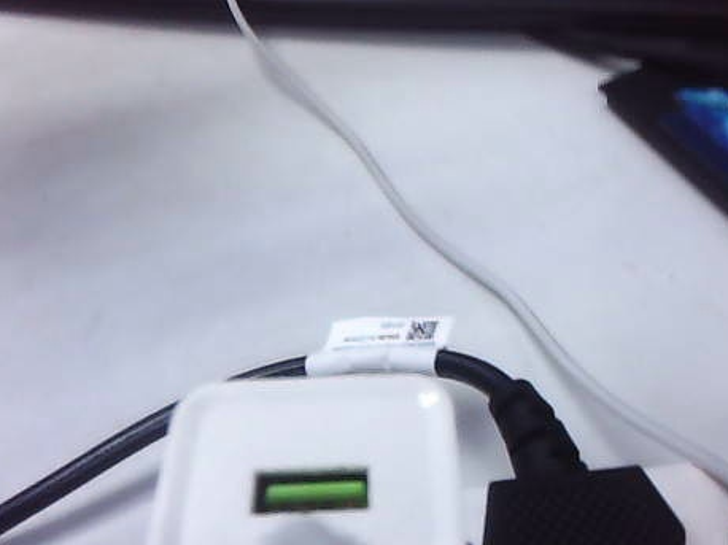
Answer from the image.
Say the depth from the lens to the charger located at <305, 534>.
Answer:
I'd say 73 mm.
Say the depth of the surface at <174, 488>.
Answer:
I'd say 80 mm.
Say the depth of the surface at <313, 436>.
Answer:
I'd say 83 mm.
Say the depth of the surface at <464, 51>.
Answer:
I'd say 325 mm.
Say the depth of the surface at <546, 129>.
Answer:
I'd say 283 mm.
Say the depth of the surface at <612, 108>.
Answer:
I'd say 288 mm.
